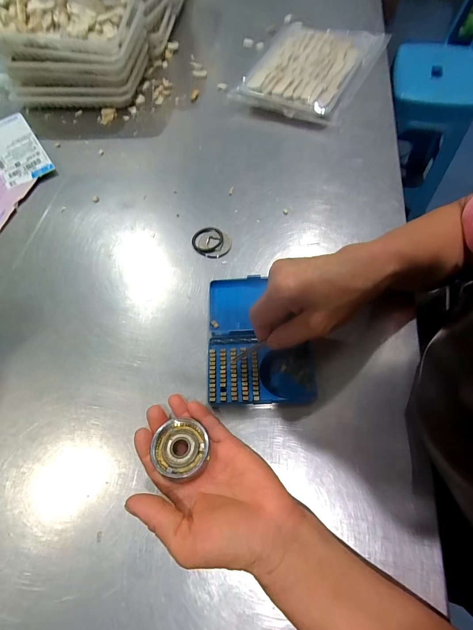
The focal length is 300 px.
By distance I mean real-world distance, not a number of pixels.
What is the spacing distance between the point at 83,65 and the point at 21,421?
544 mm

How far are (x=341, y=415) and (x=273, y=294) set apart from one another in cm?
14.7

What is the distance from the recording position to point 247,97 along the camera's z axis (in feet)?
1.67

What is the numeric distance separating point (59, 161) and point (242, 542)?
0.56 m

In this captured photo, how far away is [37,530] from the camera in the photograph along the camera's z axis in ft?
0.86

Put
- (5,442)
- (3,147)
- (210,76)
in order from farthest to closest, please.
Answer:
1. (210,76)
2. (3,147)
3. (5,442)

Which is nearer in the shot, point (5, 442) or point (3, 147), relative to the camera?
point (5, 442)

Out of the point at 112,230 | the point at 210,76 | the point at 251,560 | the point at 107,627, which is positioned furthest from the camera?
the point at 210,76

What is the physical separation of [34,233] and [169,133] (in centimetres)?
27.3

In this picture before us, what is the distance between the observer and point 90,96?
0.54 m

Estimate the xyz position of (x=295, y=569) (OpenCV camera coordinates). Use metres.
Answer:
(0.039, 0.170, 0.202)

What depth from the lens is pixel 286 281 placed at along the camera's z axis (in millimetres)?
230

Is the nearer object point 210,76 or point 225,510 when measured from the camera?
point 225,510

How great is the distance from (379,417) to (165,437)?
0.20m

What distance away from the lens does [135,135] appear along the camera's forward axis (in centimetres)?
51.4

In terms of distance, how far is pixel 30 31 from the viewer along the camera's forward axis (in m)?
0.46

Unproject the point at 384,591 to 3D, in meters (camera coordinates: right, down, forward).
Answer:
(0.101, 0.189, 0.205)

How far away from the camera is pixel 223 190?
44.0 centimetres

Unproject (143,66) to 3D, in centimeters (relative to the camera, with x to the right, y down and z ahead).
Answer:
(-18.4, -48.9, 59.2)

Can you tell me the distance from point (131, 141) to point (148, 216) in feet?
0.59

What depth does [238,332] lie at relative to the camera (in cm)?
31.9

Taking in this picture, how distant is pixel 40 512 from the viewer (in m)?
0.27
